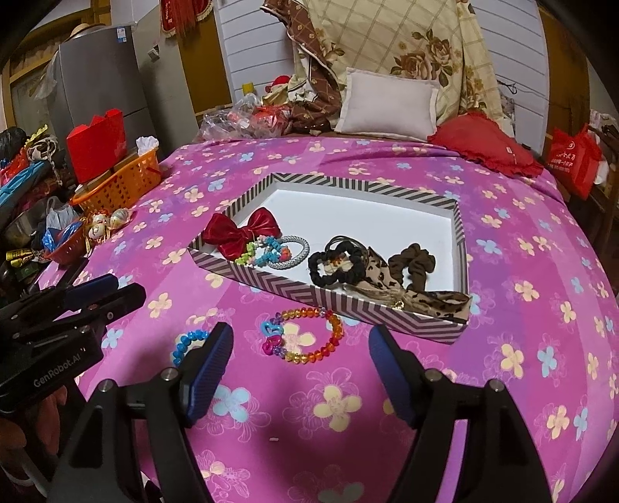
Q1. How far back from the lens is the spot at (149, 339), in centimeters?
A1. approximately 23.0cm

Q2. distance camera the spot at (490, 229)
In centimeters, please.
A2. approximately 28.5cm

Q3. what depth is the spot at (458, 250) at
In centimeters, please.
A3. approximately 23.8cm

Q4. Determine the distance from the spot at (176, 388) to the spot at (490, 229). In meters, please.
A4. approximately 0.426m

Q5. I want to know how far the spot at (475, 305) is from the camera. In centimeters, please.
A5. approximately 20.4cm

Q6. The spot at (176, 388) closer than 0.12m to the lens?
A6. yes

